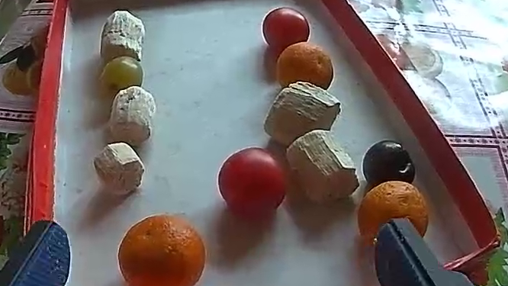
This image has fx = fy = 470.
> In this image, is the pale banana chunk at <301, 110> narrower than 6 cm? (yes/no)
Yes
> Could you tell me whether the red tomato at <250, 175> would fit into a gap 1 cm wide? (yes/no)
No
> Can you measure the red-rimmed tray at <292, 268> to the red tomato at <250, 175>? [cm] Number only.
4.8
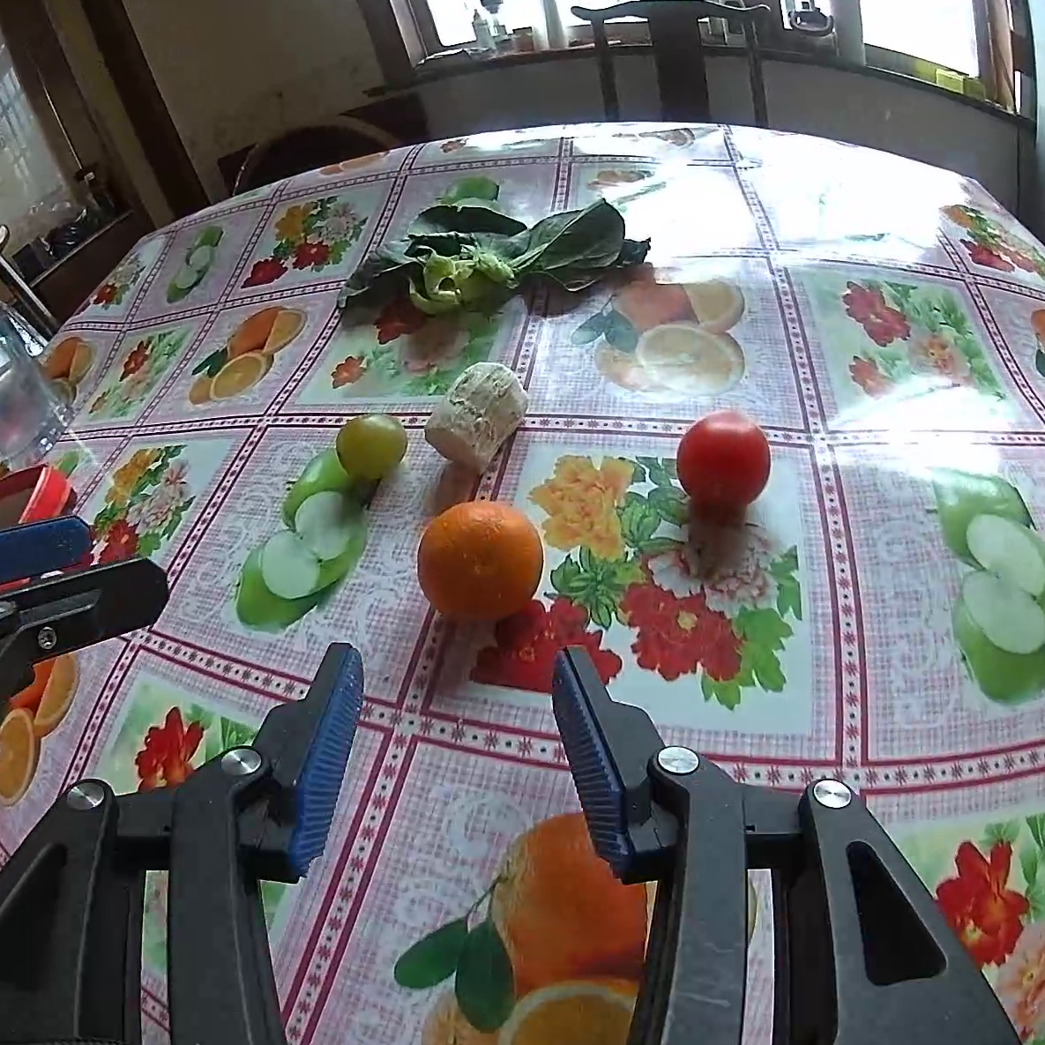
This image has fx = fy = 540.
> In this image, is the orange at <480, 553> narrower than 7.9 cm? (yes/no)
Yes
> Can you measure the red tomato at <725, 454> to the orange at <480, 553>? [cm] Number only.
8.0
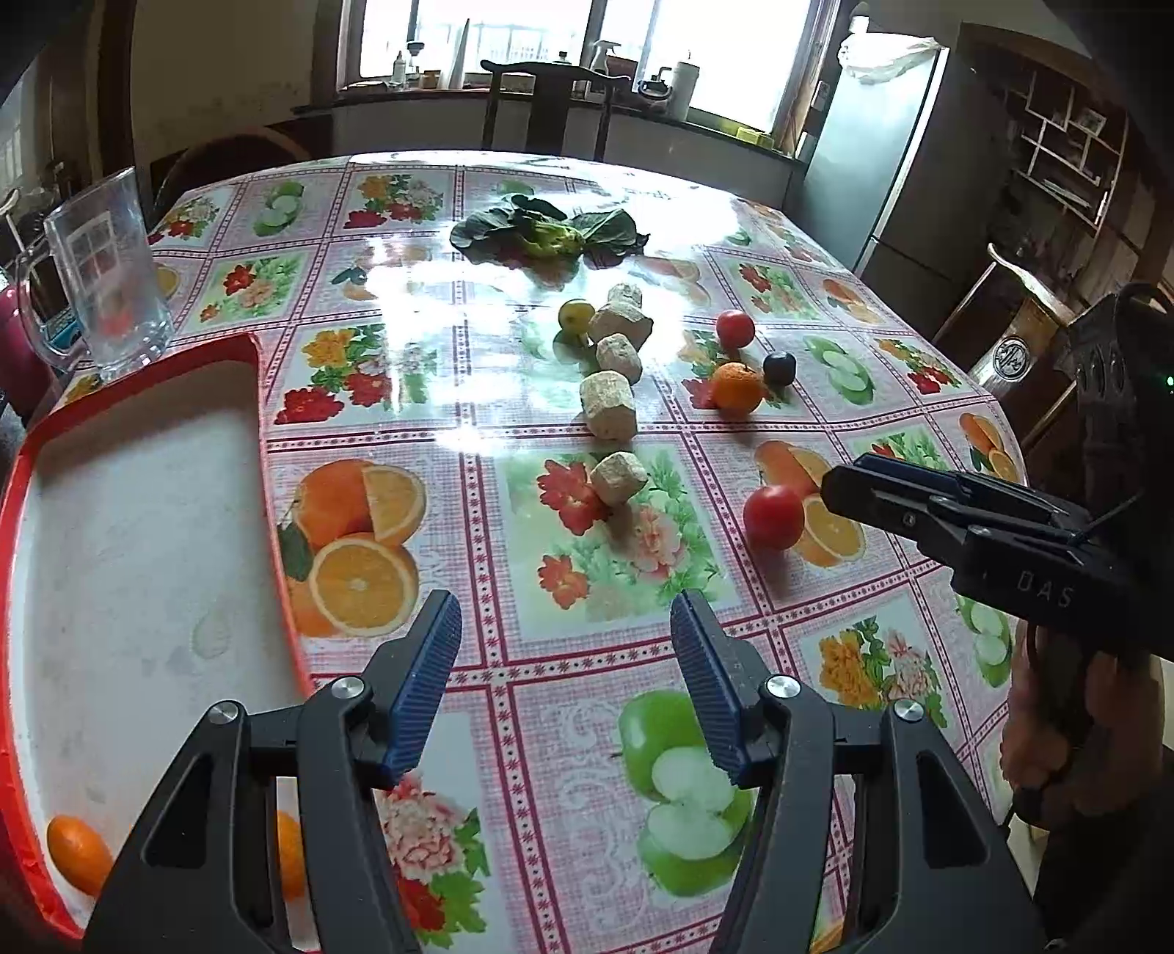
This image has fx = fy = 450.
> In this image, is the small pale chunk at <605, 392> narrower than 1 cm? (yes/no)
No
